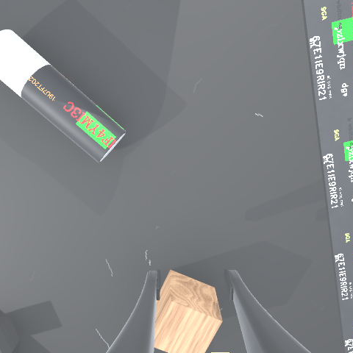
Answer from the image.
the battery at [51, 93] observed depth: 13.5 cm.
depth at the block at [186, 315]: 15.4 cm.
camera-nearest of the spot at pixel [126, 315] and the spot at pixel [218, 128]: The spot at pixel [218, 128].
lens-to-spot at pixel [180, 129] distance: 16.0 cm.
